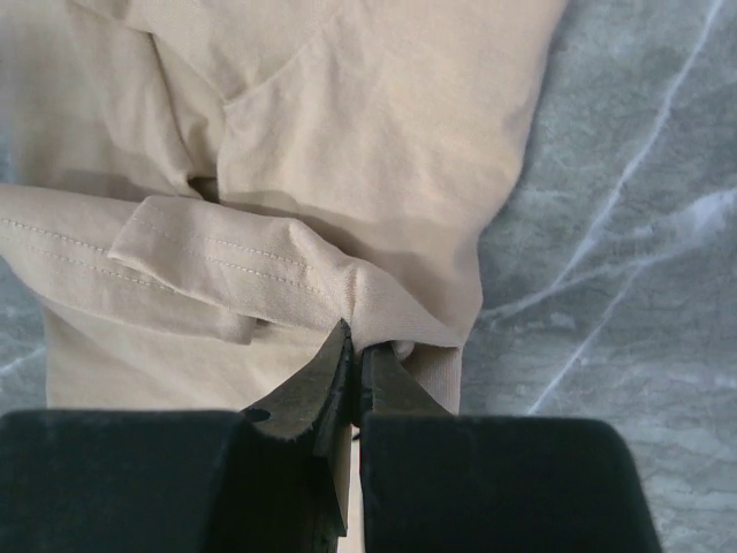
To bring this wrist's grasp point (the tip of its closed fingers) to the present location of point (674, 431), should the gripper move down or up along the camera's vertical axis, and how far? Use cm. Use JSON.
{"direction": "down", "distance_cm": 4.0}

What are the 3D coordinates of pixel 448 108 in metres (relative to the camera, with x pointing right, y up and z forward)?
(0.023, 0.052, 0.144)

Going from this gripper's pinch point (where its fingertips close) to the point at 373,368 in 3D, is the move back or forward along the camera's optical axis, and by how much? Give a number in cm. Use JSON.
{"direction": "back", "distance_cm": 4.9}

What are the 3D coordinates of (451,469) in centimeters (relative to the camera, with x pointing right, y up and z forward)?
(0.5, -1.3, 3.1)

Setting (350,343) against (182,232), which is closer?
(350,343)

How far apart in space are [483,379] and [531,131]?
0.096m

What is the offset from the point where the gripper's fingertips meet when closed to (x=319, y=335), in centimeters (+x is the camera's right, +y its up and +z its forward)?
(-1.7, -0.5, 2.2)

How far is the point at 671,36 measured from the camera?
4.98 inches

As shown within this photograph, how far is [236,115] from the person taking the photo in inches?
6.51

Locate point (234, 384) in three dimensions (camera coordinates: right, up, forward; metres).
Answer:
(-0.063, -0.048, 0.199)

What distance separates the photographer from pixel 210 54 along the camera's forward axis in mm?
159

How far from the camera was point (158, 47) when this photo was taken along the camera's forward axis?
0.171 metres

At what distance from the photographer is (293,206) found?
16.8 cm

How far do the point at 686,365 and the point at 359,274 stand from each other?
4.75 inches

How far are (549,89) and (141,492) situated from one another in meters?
0.148

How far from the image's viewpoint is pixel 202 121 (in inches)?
6.92

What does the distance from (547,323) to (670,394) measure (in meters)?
0.051

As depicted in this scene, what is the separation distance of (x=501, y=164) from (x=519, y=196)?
15 millimetres

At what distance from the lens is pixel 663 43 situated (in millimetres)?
128

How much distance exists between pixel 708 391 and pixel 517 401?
6.6 cm

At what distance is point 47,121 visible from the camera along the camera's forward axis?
7.74 inches

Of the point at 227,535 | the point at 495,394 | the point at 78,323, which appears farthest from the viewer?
the point at 78,323

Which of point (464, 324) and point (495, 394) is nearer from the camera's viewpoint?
point (464, 324)

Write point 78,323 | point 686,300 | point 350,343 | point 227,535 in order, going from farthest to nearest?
1. point 78,323
2. point 686,300
3. point 350,343
4. point 227,535

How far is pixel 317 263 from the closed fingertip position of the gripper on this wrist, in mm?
26

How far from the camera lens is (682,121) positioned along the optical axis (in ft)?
0.436
